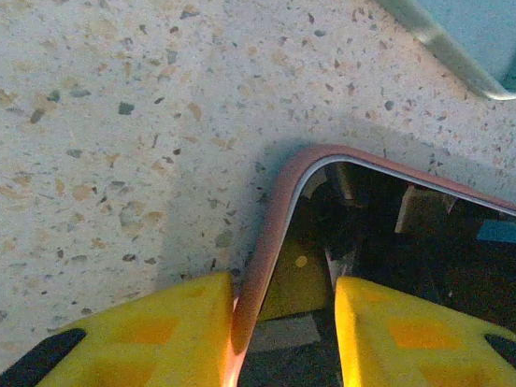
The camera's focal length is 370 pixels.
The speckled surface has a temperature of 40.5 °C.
- The case at [465, 4] is how far from the camera?
- 0.116 m
- Lining up with the case at [465, 4] — what's the left/right and up/down move for the gripper?
- Right by 0.058 m, then up by 0.065 m
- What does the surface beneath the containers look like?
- It is a pale, speckled surface with grey and tan chips, like terrazzo.
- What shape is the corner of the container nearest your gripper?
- Its corner is rounded.
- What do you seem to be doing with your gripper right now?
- I seem to be gripping, or about to grip, the rim of an open container.
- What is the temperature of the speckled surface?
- 40.5 °C
- How much further along its pointing direction must the tool tip go to reach the level of the spot at [428, 257]?
- 0.021 m
